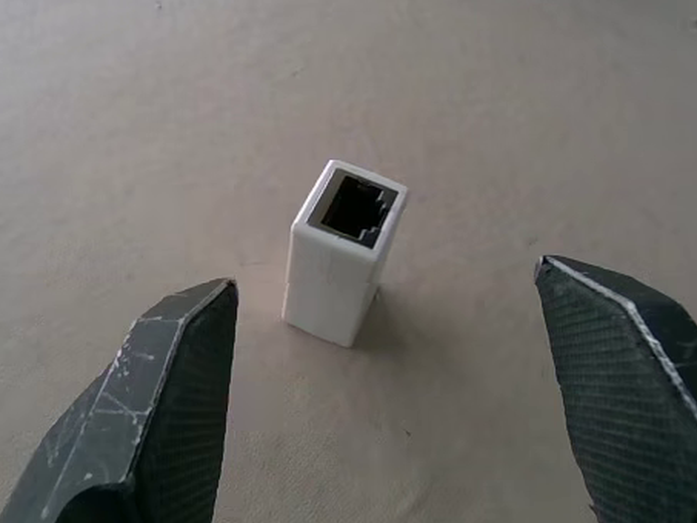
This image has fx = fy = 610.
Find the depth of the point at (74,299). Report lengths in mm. 137 mm.
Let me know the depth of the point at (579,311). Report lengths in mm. 90 mm.
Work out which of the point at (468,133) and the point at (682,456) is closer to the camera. The point at (682,456).
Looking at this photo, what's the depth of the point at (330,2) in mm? 208 mm.
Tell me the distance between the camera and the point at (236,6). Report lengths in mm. 204 mm.
